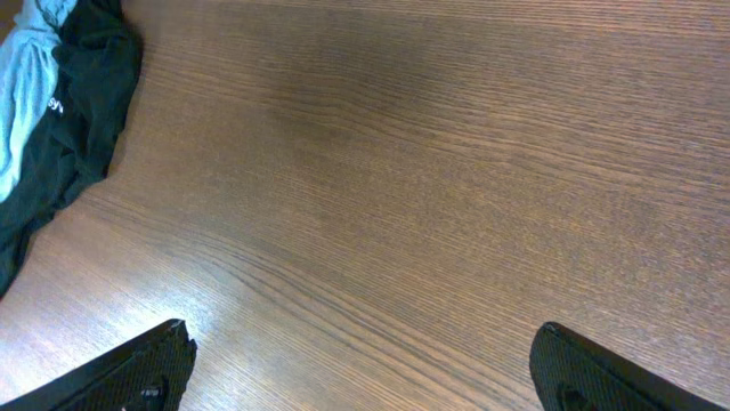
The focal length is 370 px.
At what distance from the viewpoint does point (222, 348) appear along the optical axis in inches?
13.39

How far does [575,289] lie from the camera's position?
0.776ft

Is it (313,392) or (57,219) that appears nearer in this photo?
(313,392)

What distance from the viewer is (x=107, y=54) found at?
436mm

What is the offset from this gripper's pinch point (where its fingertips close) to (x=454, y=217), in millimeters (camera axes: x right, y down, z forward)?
(69, -25, 179)

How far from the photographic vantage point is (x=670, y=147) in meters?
0.227

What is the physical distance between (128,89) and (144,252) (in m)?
0.197

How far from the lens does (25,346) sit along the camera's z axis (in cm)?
46.0

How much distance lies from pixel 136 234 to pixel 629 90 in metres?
0.469

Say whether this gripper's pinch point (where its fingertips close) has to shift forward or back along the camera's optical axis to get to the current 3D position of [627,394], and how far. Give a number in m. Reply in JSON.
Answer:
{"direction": "back", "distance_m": 0.032}

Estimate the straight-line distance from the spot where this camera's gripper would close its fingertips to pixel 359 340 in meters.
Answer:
0.207

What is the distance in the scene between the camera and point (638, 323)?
221 mm

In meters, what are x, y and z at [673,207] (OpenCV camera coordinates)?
(0.189, 0.001, 0.222)

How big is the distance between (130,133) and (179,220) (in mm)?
142

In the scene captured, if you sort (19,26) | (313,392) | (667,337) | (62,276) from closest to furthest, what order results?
(667,337)
(313,392)
(62,276)
(19,26)

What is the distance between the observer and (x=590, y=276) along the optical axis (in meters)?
0.234

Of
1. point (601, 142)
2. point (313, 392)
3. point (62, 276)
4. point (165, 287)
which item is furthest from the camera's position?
point (62, 276)

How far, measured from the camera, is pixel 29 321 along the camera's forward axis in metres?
0.465

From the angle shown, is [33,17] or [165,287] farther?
[33,17]

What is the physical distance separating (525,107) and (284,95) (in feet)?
0.697

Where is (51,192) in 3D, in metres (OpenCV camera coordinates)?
(-0.385, -0.015, 0.455)

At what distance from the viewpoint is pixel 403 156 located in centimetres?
29.5

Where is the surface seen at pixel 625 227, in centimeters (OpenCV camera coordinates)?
(16.6, 1.4, 23.0)

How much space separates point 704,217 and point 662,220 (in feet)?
0.066

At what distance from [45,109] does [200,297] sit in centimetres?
34.9

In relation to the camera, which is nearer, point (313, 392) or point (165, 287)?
point (313, 392)

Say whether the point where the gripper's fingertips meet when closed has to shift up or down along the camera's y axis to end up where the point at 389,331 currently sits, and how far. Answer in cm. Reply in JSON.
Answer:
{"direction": "down", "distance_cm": 6.1}
